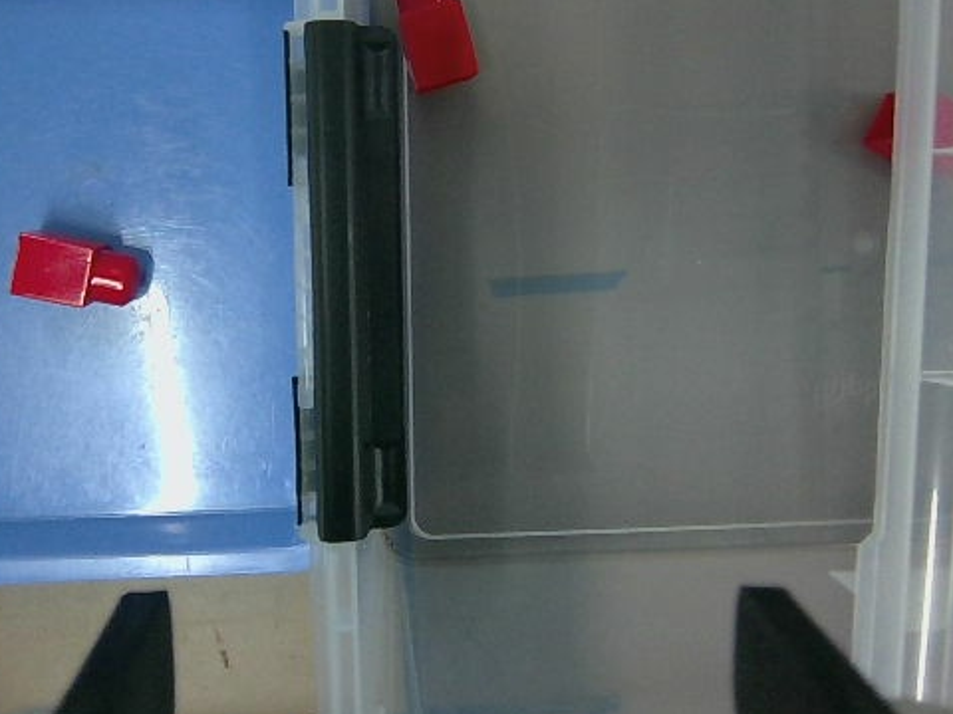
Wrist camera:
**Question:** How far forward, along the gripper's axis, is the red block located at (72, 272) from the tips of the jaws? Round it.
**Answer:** 30 cm

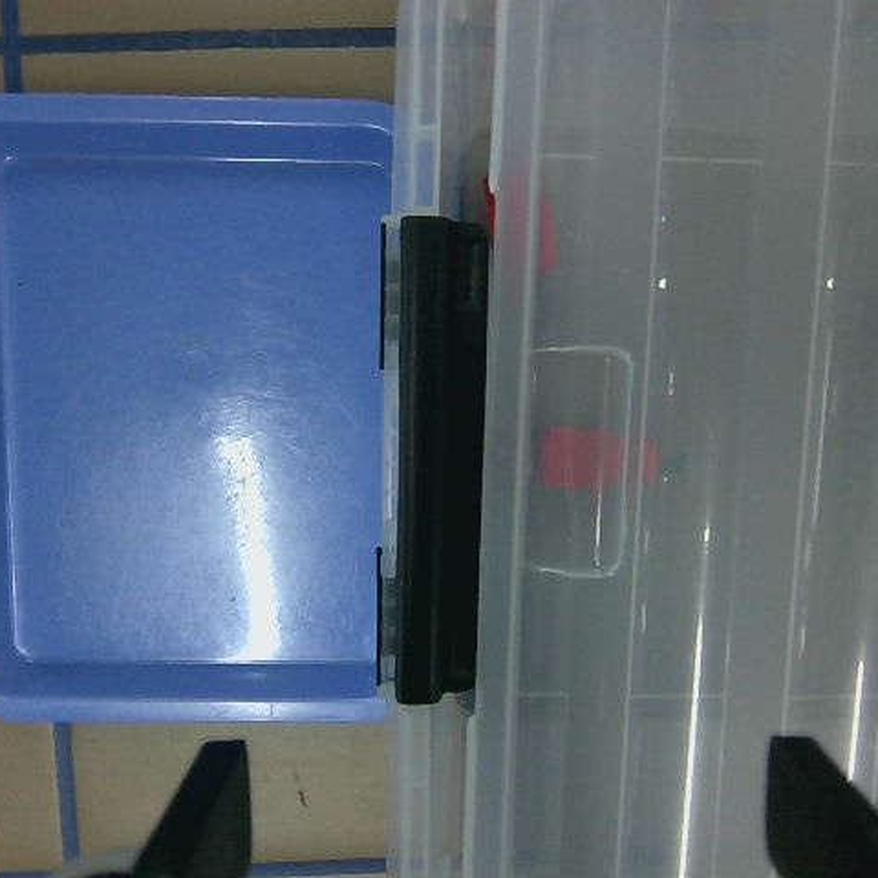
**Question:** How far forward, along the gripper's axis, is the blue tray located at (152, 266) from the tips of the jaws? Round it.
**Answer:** 32 cm

